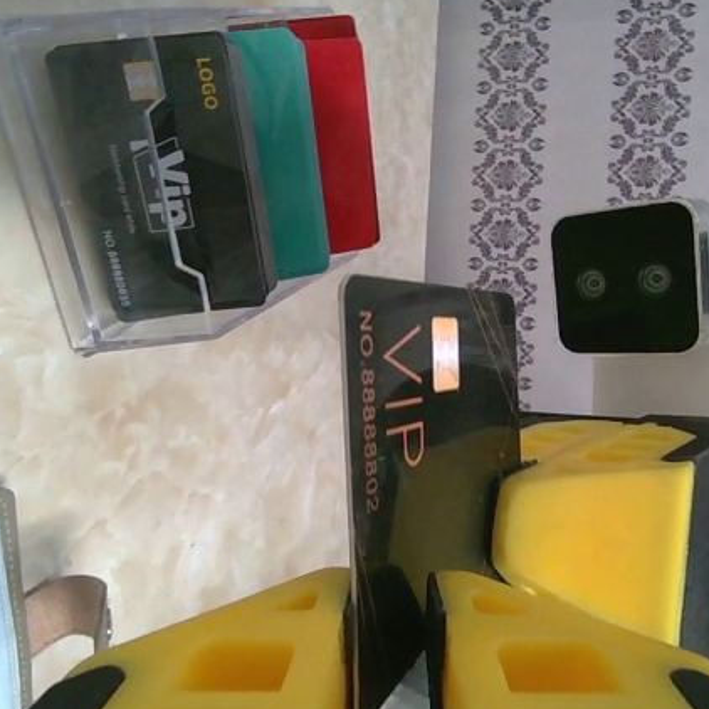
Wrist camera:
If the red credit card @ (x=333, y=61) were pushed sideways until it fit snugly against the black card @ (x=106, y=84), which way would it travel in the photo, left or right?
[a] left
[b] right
[a] left
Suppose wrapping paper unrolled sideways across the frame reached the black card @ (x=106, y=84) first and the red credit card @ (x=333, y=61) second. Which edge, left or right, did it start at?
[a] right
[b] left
[b] left
